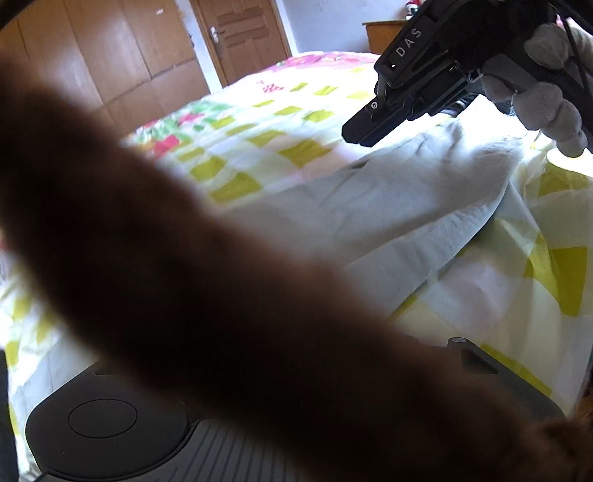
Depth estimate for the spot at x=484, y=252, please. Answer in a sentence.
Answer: From the lens, the spot at x=484, y=252 is about 17.3 cm away.
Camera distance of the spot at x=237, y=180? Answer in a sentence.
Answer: The spot at x=237, y=180 has a depth from the camera of 34.1 cm.
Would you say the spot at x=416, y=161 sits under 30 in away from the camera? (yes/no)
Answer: Yes
